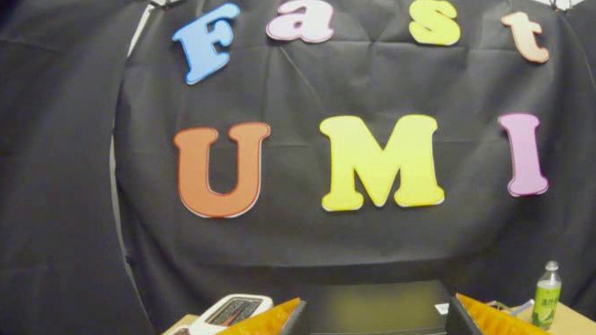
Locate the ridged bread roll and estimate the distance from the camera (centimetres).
ridged bread roll not visible

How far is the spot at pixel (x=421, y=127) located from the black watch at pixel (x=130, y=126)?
not found

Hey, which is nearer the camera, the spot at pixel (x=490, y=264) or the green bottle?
the green bottle

